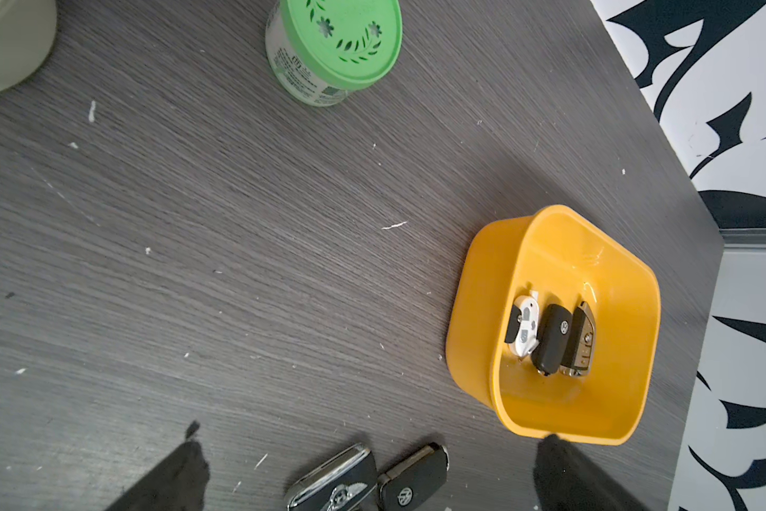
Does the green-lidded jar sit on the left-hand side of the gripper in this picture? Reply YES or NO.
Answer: YES
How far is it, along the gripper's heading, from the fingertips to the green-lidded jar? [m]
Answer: Roughly 0.150 meters.
